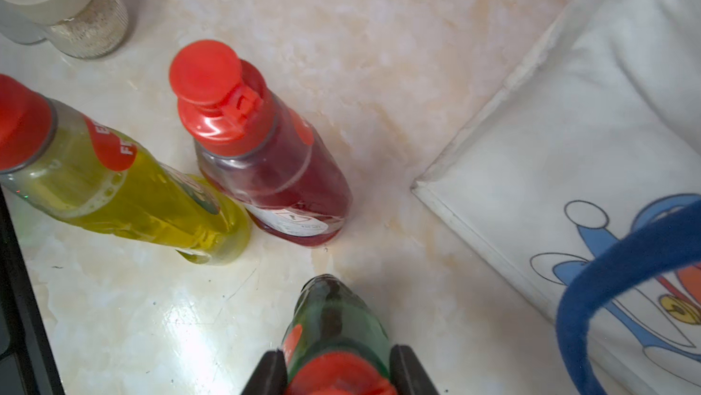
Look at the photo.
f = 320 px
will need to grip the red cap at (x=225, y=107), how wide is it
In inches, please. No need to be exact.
1
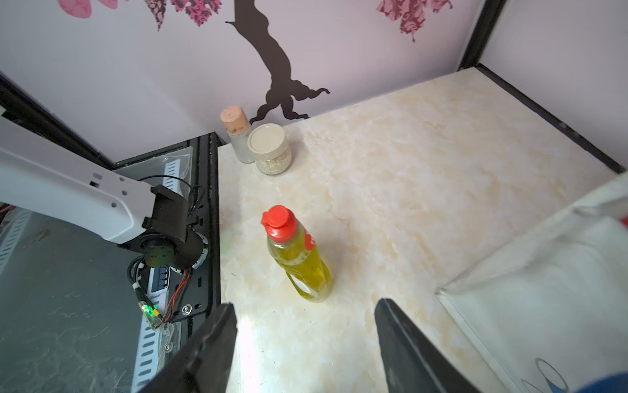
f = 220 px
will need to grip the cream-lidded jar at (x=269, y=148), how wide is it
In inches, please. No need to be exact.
3
